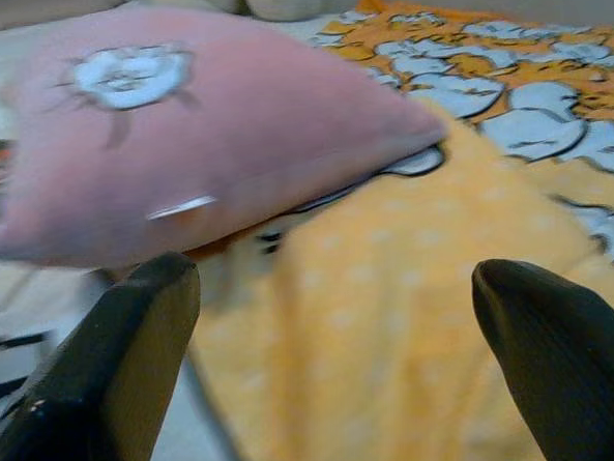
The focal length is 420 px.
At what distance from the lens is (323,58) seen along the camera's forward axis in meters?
0.30

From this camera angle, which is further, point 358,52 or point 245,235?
point 358,52

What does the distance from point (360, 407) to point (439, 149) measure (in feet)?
0.63

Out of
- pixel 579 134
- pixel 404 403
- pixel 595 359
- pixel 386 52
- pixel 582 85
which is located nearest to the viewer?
pixel 595 359

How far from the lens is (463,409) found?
0.19m

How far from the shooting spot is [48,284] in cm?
31.5

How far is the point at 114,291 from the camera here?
7.7 cm

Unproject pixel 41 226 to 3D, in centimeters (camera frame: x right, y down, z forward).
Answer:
(-12.5, -0.2, 19.8)

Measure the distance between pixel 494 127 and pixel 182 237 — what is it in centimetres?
40.8

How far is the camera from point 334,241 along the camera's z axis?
26.8 cm

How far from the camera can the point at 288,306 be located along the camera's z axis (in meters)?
0.25

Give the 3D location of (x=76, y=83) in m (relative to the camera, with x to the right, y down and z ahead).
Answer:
(-0.140, -0.089, 0.256)

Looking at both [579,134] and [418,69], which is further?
[418,69]

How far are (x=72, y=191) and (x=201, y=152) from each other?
0.07 meters

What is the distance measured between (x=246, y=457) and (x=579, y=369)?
189mm

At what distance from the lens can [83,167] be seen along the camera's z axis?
0.21 meters

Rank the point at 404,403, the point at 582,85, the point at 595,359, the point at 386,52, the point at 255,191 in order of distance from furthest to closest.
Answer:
the point at 386,52
the point at 582,85
the point at 255,191
the point at 404,403
the point at 595,359

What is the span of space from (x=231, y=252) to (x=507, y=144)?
0.34 meters

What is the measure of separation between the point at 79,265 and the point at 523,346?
20.6cm

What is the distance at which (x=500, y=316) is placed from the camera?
9.4cm

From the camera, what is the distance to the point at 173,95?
24.3 centimetres

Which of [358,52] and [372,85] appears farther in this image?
[358,52]

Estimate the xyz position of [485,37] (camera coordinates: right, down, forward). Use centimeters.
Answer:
(38.5, -41.6, 91.6)
